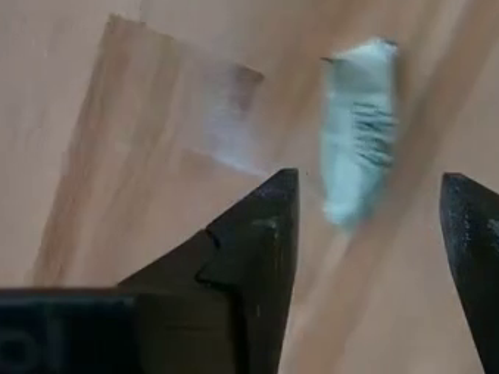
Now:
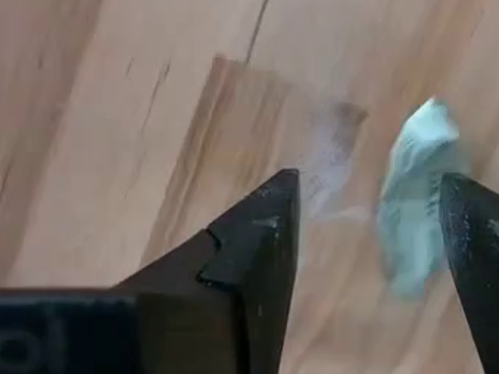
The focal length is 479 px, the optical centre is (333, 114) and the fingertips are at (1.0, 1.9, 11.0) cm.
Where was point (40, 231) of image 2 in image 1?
out of view
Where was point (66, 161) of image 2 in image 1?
out of view
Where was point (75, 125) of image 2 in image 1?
out of view
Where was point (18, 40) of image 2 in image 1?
out of view
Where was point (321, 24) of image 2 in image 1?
out of view
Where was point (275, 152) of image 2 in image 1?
[174, 111]
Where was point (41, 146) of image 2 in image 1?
out of view
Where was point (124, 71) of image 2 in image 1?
[17, 29]
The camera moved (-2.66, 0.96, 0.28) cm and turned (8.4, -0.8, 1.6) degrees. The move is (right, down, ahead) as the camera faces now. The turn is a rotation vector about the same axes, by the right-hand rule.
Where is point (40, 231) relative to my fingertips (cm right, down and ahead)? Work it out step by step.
Match in image 1: out of view, so can't triangulate
Depth: about 12.9 cm
Right of the camera = (x - centre x) * depth / focal length = (40 - 333) * 12.9 / 479 = -7.9 cm
Down from the camera = (y - centre y) * depth / focal length = (231 - 114) * 12.9 / 479 = 3.2 cm
Offset = (right, down, depth) - fingertips = (-7.9, 3.2, 12.9) - (1.0, 1.9, 11.0) = (-8.9, 1.3, 1.9) cm
Is that point where the fingertips would close? no
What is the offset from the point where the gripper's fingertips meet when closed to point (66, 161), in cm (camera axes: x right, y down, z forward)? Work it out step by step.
Match in image 1: out of view, so can't triangulate
Depth: about 12.7 cm
Right of the camera = (x - centre x) * depth / focal length = (66 - 333) * 12.7 / 479 = -7.1 cm
Down from the camera = (y - centre y) * depth / focal length = (161 - 114) * 12.7 / 479 = 1.2 cm
Offset = (right, down, depth) - fingertips = (-7.1, 1.2, 12.7) - (1.0, 1.9, 11.0) = (-8.1, -0.7, 1.7) cm
Is that point where the fingertips would close? no
